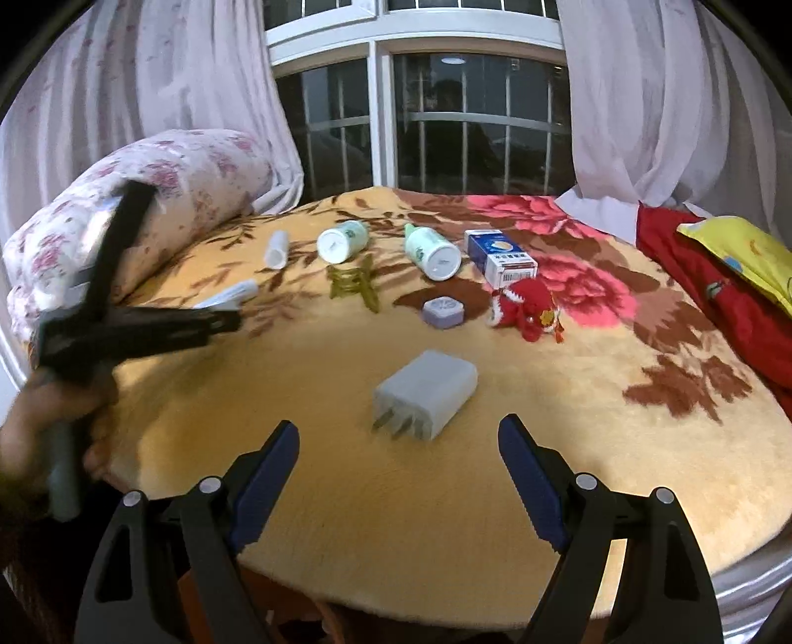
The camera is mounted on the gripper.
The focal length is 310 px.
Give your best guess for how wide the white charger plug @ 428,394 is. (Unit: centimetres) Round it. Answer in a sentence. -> The real width of the white charger plug @ 428,394 is roughly 4cm.
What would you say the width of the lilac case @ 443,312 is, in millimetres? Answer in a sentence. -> A gripper closing on the lilac case @ 443,312 needs an opening of about 40mm.
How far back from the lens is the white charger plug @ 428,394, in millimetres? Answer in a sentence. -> The estimated depth of the white charger plug @ 428,394 from the camera is 154mm.
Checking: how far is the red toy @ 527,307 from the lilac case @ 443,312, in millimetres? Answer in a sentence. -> Between the red toy @ 527,307 and the lilac case @ 443,312, the distance is 75mm.
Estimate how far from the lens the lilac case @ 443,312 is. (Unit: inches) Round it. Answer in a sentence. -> The range from the camera to the lilac case @ 443,312 is 11in.
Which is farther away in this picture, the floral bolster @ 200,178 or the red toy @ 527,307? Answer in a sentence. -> Of the pair the floral bolster @ 200,178 and the red toy @ 527,307, the one farther out is the floral bolster.
